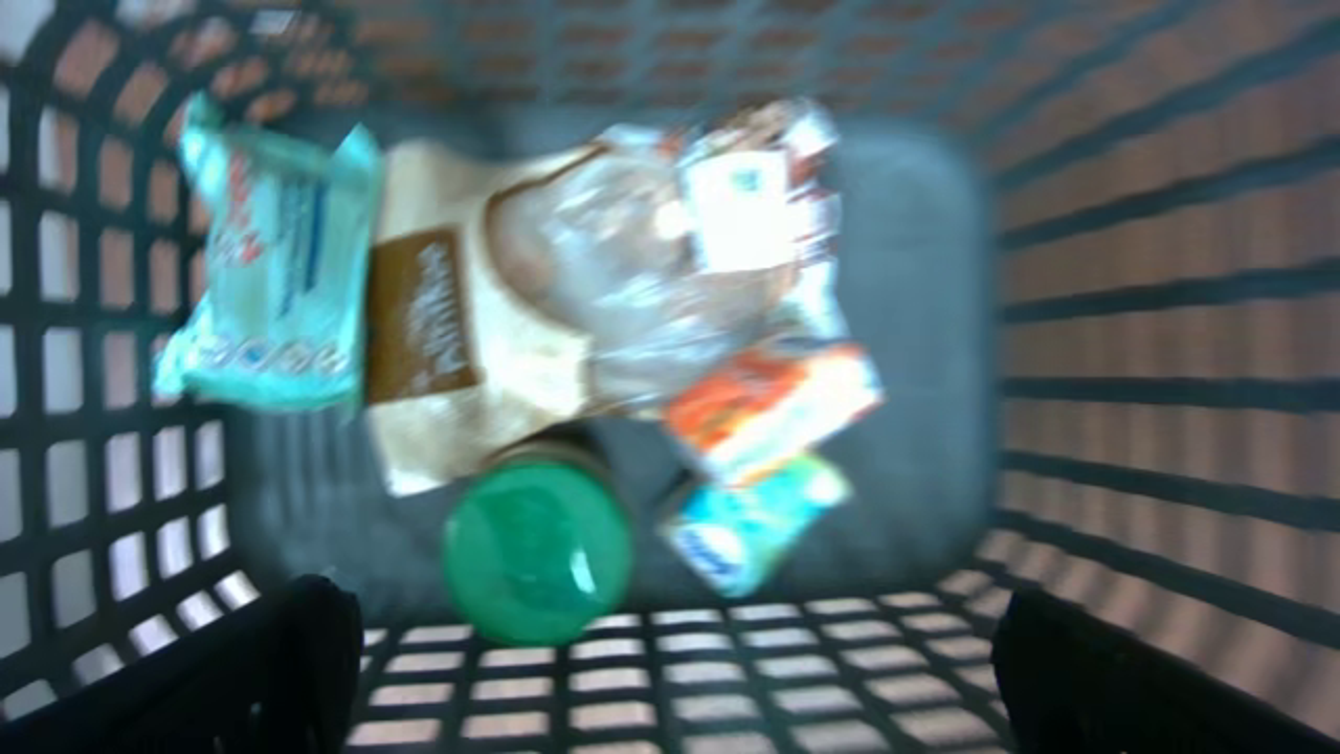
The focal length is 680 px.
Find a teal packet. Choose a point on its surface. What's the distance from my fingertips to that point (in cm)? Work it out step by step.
Where the fingertips would meet: pixel (666, 619), depth ≈ 9.5 cm
Teal packet: pixel (262, 355), depth ≈ 25.4 cm
Forward = object depth - fingertip depth = 25.4 - 9.5 = 15.9 cm
Right of the fingertips ≈ -15.3 cm
Down from the fingertips ≈ -4.3 cm
Straight-line distance = sqrt(forward^2 + right^2 + down^2) = sqrt(15.9^2 + (-15.3)^2 + (-4.3)^2) = 22.5 cm
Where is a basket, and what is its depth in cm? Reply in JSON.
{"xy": [1085, 179], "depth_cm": 27.5}
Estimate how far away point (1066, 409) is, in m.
0.290
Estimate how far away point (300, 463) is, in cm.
30.5
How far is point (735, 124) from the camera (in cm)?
30.2
